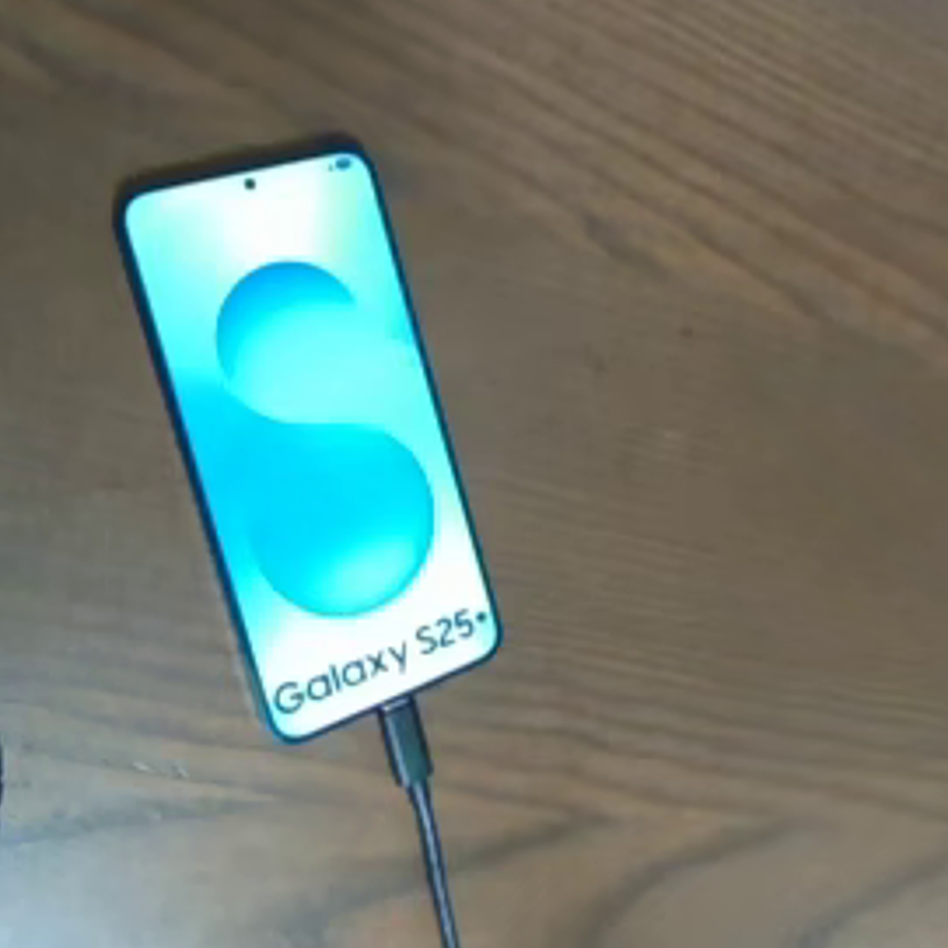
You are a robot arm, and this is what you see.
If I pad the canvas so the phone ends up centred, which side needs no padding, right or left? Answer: right
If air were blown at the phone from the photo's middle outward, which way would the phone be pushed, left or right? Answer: left
